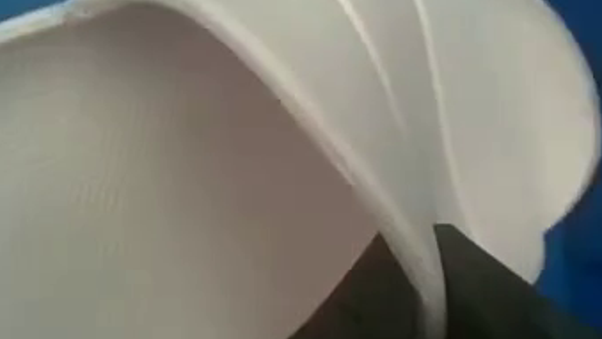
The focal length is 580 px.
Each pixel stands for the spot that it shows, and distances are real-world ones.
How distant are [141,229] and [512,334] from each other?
0.221ft

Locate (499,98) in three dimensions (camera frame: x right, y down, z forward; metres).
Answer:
(0.046, -0.017, 0.130)

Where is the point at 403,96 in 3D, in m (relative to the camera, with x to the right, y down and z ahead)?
(0.019, -0.013, 0.102)

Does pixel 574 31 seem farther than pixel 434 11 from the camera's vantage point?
Yes

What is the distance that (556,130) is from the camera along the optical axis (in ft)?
0.488

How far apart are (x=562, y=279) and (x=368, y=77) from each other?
5.25 inches

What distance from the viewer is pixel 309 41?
88 mm

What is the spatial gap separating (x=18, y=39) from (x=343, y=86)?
2.16 inches

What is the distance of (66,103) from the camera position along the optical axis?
0.100 meters

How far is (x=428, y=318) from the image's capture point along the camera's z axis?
0.272 ft

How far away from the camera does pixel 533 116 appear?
0.467 ft

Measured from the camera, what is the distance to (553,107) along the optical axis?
147 mm

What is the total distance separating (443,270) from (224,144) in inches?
1.82

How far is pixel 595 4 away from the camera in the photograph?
0.160 meters

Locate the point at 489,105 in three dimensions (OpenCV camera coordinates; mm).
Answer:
(42, -14, 126)

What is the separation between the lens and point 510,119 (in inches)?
5.23

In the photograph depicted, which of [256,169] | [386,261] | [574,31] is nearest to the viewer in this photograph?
[386,261]

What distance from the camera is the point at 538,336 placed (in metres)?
0.063

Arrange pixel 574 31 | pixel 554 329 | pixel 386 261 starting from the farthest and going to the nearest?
pixel 574 31 → pixel 386 261 → pixel 554 329

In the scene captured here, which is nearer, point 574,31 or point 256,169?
point 256,169

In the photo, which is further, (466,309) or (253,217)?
(253,217)

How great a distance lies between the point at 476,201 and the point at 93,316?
7.9cm
